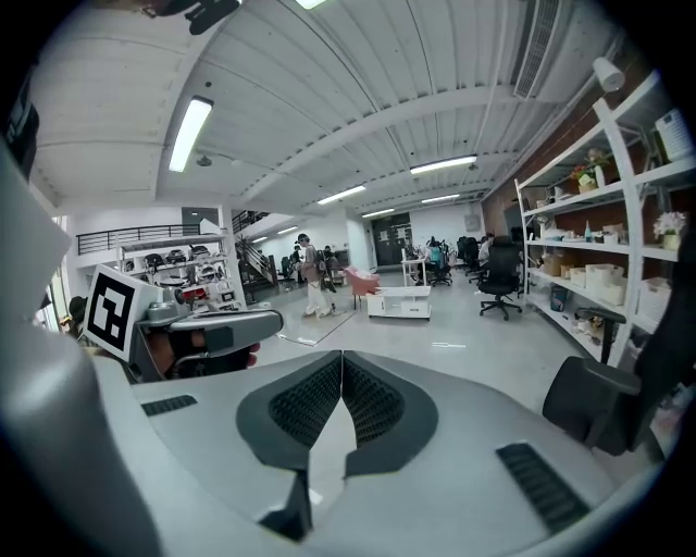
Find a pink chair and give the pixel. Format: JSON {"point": [359, 282]}
